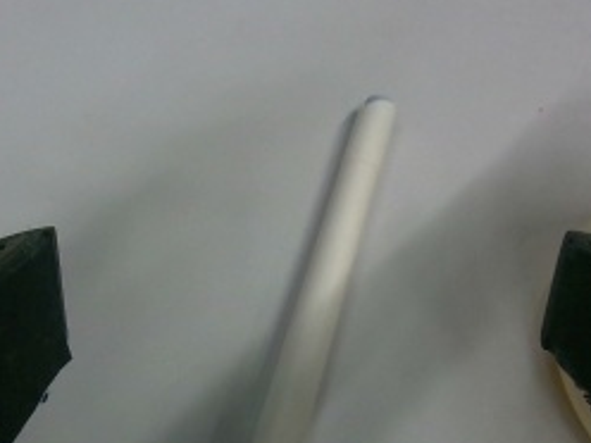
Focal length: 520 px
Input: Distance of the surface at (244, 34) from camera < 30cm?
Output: Yes.
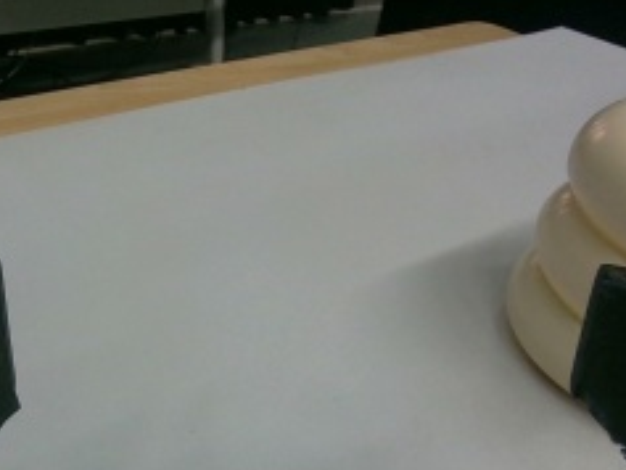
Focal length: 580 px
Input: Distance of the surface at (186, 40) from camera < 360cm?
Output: Yes.
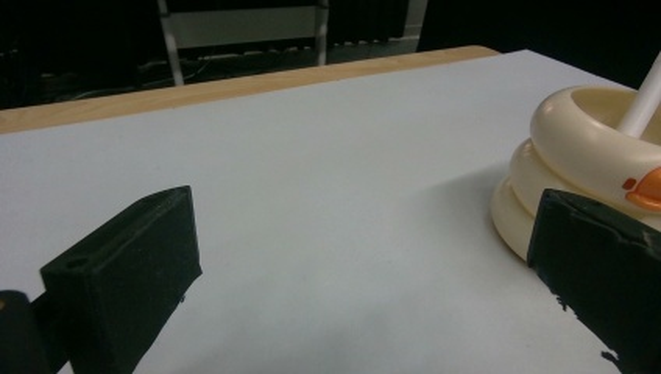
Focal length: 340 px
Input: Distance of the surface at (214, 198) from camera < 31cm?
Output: Yes.
